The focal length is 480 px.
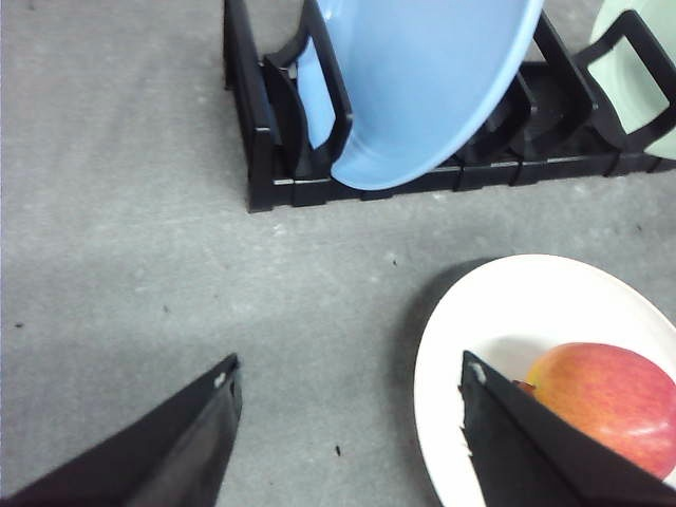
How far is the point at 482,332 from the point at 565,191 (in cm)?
15.9

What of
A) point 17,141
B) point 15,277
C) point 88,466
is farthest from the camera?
point 17,141

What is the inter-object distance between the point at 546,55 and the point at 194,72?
0.263 meters

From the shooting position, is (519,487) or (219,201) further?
(219,201)

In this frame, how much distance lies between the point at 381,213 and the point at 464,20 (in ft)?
0.443

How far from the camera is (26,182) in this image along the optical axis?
0.965ft

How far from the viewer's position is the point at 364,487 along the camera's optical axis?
0.855ft

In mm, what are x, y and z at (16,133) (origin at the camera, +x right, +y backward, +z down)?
(-214, -308, -76)

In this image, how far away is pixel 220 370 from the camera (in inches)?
4.48

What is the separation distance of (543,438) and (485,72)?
19.0cm

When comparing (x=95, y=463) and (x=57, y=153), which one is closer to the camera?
(x=95, y=463)

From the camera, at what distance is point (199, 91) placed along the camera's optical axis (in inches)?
14.09

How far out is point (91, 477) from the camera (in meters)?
0.073

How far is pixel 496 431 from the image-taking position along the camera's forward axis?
3.83 inches

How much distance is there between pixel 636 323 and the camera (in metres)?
0.337

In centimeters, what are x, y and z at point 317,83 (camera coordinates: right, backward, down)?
(-2.5, -35.1, -12.3)

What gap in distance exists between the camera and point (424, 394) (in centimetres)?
27.3

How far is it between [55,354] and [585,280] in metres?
0.333

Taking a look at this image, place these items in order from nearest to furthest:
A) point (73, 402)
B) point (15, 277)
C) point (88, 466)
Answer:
point (88, 466)
point (73, 402)
point (15, 277)

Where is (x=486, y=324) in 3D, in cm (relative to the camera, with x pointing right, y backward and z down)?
(8.9, -31.9, 4.8)

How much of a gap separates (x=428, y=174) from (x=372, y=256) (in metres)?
0.076

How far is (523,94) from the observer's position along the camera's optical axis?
32.0 centimetres

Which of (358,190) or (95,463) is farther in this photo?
(358,190)
